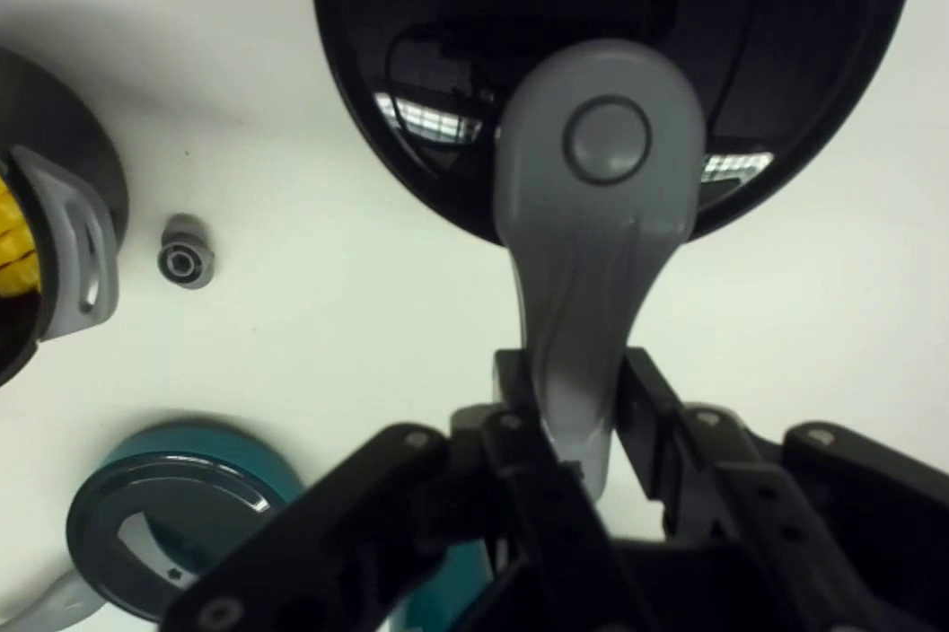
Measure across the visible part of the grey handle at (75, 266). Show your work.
True size ≈ 5.3 cm
Edge pixels: (59, 166), (86, 328)
Size in pixels = √((86 - 59)² + (328 - 166)²) = 164 px
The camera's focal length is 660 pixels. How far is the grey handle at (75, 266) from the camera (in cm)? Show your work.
Distance from the camera = focal length · true size / size in pixels = 660 · 5.3 / 164 = 21.3 cm
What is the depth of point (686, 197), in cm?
13.9
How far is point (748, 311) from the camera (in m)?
0.316
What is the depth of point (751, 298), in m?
0.313
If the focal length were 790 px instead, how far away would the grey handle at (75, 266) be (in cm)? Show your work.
Distance from the camera = focal length · true size / size in pixels = 790 · 5.3 / 164 = 25.5 cm
